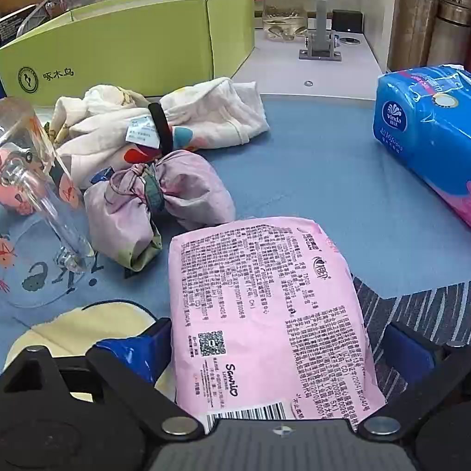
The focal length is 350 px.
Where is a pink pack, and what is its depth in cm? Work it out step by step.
Location: (269, 334)
Endpoints: (172, 329), (362, 320)
Span in the image = √((362 - 172)² + (329 - 320)²) = 190 px
Physical span ≈ 6.8 cm
Depth = focal length · physical span / span in the image = 350 · 6.8 / 190 = 12.5 cm
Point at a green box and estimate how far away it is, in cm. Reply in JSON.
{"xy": [159, 41], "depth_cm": 23.6}
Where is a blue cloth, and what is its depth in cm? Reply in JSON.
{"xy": [321, 167], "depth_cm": 22.9}
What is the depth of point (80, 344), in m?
0.144
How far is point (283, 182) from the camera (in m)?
0.219
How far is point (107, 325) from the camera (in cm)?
15.3
